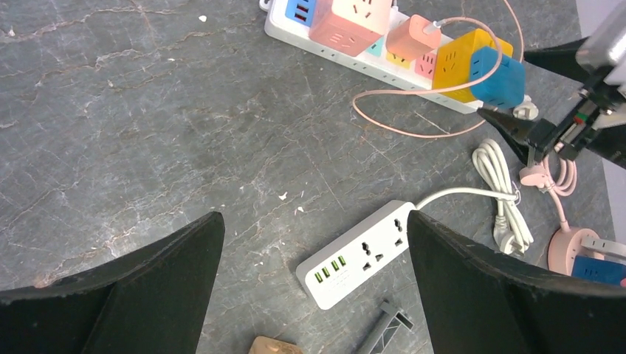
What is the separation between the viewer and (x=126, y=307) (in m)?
0.074

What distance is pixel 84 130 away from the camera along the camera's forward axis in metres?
0.287

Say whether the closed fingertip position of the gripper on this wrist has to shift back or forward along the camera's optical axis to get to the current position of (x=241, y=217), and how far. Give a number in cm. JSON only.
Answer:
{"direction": "forward", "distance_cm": 18.8}

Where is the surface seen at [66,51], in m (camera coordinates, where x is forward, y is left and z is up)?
(0.282, 0.225, 0.113)

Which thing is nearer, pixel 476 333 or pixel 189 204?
pixel 476 333

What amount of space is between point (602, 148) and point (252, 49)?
32.8cm

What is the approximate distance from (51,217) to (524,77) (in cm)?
48.6

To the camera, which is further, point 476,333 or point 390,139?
point 390,139

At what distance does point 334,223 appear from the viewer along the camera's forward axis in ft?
1.240

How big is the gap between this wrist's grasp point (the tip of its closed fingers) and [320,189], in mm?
222

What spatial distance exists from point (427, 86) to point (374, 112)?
72mm

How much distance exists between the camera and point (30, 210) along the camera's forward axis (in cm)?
27.2

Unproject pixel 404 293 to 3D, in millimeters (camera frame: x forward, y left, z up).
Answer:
(414, -112, -151)

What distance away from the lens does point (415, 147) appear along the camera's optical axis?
0.423 meters

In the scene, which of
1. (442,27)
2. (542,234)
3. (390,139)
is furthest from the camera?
(542,234)

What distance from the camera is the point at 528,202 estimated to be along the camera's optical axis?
50.4 centimetres

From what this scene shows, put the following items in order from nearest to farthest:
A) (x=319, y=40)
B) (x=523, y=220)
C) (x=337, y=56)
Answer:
(x=319, y=40) → (x=337, y=56) → (x=523, y=220)

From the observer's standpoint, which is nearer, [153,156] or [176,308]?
[176,308]

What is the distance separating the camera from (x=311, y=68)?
0.369 m

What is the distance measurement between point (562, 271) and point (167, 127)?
1.969 feet

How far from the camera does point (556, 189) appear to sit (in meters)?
0.497

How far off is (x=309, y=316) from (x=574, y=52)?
0.366 metres

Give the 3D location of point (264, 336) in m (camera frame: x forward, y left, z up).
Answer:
(0.343, 0.058, -0.171)

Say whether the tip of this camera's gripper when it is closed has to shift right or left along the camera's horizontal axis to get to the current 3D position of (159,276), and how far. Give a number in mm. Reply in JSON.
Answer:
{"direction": "left", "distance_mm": 42}

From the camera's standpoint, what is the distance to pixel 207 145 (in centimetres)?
32.6

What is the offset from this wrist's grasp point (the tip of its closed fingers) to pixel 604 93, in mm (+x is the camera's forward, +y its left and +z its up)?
(38, -172, 69)

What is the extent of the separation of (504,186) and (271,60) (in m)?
0.350
